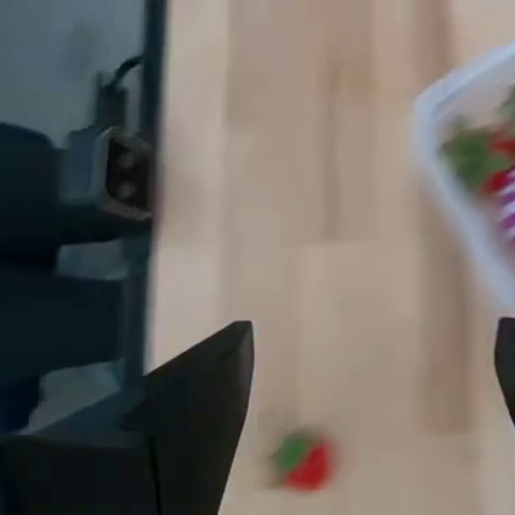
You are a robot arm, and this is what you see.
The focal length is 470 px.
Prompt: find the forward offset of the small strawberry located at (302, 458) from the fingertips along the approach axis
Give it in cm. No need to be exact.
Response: 8 cm from the fingertips.

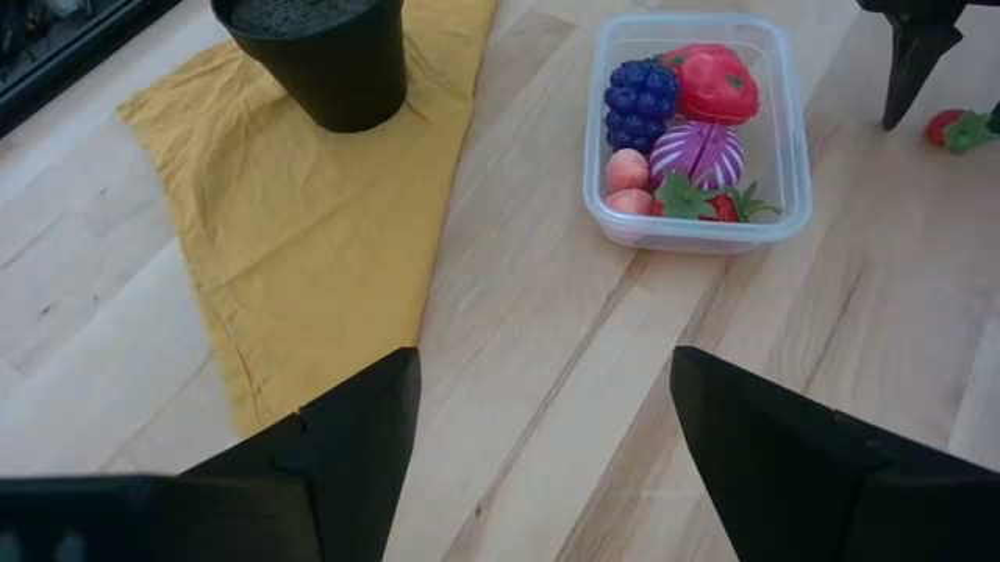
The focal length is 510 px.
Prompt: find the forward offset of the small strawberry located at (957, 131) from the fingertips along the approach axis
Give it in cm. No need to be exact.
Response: 24 cm from the fingertips.

